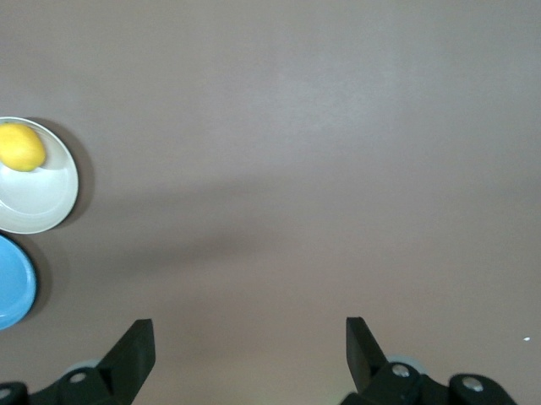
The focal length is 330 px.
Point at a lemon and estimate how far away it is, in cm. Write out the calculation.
Location: (19, 145)
Endpoints: (23, 124), (23, 171)
Size in the image = 171 − 124 = 47 px
True size ≈ 7.4 cm
Depth = focal length × true size / size in the image = 330 × 7.4 / 47 = 52.0 cm
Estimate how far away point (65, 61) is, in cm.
53.4
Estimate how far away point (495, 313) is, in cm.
62.1
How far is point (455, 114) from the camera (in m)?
0.553
